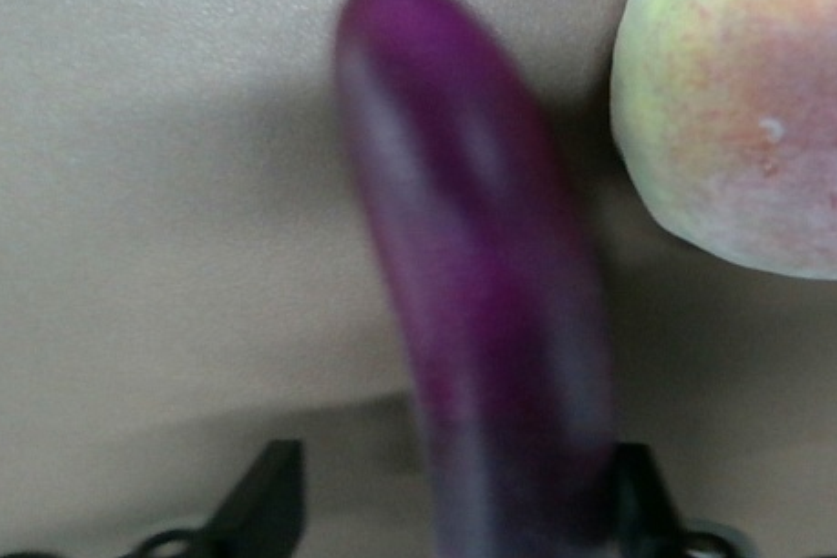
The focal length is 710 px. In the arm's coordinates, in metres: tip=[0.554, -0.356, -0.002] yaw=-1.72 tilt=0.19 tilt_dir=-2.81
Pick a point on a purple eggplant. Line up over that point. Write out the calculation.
Purple eggplant: pixel (480, 363)
Going straight down, the gripper lands at: (457, 472)
Gap right in the picture ≈ 0.004 m
Gap up in the picture ≈ 0.045 m
Picture right, in the arm's axes = (cos(yaw), sin(yaw)) = (cos(-1.72), sin(-1.72)) = (-0.149, -0.989)
Picture up, in the arm's axes = (-sin(yaw), cos(yaw)) = (0.989, -0.149)
Move = gap right × picture right + gap up × picture up = 0.004 × (-0.149, -0.989) + 0.045 × (0.989, -0.149) = (0.044, -0.011) m
Target = tip + move = (0.554, -0.356) + (0.044, -0.011) = (0.598, -0.367) m
Length of the move = √(0.044² + (-0.011)²) = 0.045 m
Lined up already (within 0.02 m)? 0.045 ≥ 0.02, so no
